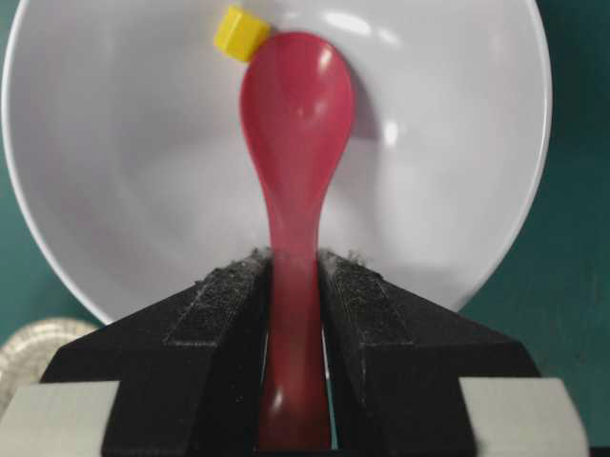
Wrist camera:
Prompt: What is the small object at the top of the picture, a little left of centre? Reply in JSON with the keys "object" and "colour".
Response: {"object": "small block", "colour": "yellow"}

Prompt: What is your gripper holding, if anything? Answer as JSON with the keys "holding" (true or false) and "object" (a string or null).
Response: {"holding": true, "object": "red spoon"}

Prompt: Is the red spoon at x=295, y=143 or the point at x=595, y=288 the nearer one?
Response: the red spoon at x=295, y=143

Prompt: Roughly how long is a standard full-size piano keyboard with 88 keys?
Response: About 1.2 metres

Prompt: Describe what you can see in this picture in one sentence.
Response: A gripper with black fingers holds a red spoon over a white bowl with a small yellow block in it, on a dark green surface.

Prompt: Which of the point at x=72, y=369 and the point at x=30, y=212 is the camera farther from?
Response: the point at x=30, y=212

